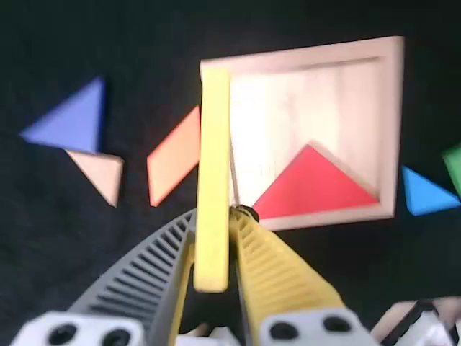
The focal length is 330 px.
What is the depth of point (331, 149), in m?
0.22
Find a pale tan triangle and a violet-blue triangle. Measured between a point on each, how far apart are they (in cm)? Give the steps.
Pale tan triangle: at (99, 175), depth: about 22.1 cm
Violet-blue triangle: at (68, 122), depth: about 20.9 cm
Difference in the image plane: about 3.7 cm
Depth difference = 22.1 - 20.9 = 1.2 cm
Distance = sqrt(difference in the image plane^2 + depth difference^2) = sqrt(3.7^2 + 1.2^2) = 3.9 cm
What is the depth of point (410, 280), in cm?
26.0
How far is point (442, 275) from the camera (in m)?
0.26
